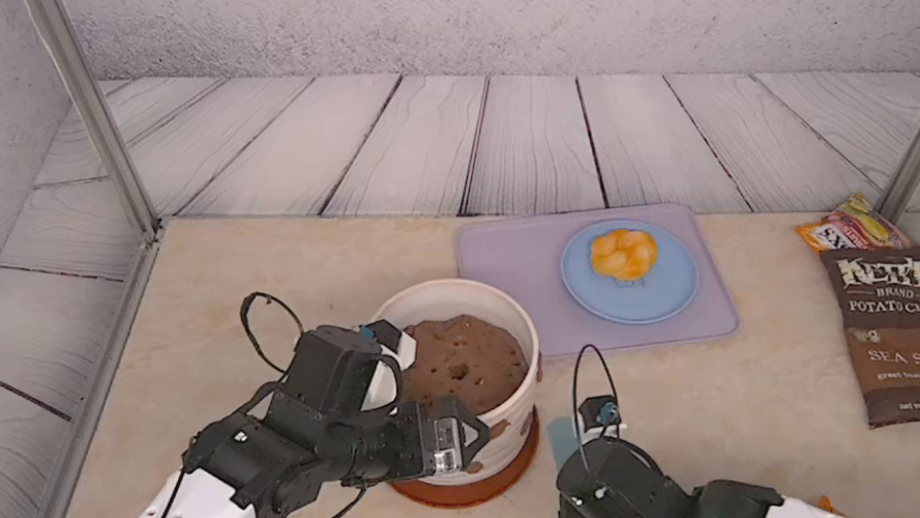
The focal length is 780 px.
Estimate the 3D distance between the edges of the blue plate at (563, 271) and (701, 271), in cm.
19.9
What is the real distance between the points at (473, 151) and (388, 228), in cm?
18.1
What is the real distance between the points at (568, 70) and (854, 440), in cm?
61.0
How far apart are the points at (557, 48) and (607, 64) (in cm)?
7.4
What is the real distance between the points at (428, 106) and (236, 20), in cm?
27.8
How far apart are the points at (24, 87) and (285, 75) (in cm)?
31.9
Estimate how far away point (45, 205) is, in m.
0.996
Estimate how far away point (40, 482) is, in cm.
98.3
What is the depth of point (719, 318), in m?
1.097
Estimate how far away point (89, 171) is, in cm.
111.5
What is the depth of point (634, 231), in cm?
117.0
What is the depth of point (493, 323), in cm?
95.7
